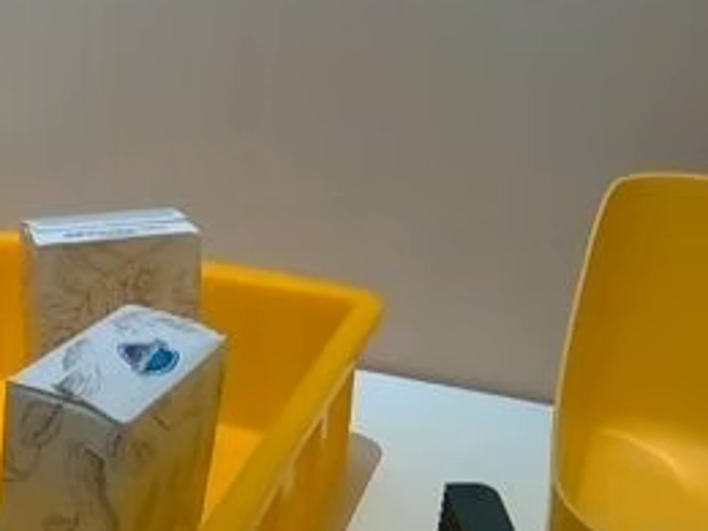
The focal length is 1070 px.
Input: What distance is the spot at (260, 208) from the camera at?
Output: Maybe 21in.
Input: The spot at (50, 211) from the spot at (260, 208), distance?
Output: Straight line: 5in.
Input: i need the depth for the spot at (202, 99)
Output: Depth: 20in.
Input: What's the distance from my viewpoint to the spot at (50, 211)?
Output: Approximately 22in.
